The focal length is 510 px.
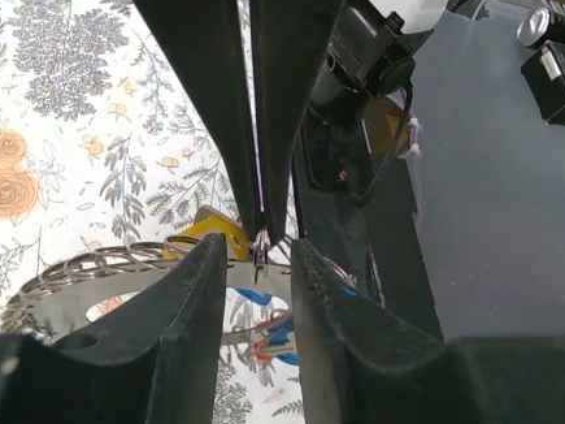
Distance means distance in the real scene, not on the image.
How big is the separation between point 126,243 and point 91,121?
117 mm

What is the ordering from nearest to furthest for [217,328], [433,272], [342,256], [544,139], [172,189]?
[217,328], [172,189], [342,256], [433,272], [544,139]

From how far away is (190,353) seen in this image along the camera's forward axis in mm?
84

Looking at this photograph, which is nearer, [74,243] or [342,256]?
[74,243]

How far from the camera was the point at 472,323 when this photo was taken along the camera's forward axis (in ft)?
1.555

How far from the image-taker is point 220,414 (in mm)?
355

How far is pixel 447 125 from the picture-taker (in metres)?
0.598

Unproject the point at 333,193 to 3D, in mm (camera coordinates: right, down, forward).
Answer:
(48, -18, 484)

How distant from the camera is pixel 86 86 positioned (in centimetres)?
44.2

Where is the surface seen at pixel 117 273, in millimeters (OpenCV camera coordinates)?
(-55, 20, 168)

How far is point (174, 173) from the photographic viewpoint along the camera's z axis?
0.432 meters

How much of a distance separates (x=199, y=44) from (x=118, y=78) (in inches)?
15.10

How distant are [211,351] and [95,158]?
1.092ft

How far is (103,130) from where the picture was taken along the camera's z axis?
426 mm

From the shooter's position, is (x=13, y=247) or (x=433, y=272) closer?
(x=13, y=247)

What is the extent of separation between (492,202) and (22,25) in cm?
50.8

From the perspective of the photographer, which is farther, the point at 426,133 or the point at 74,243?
the point at 426,133

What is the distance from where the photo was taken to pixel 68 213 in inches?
15.01

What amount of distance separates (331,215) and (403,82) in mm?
133

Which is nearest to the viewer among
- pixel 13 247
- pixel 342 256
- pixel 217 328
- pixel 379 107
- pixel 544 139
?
pixel 217 328

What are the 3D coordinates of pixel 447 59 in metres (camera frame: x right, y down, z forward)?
(0.216, -0.200, 0.664)

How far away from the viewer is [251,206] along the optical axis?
5.95 inches

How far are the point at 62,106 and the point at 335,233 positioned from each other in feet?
0.861
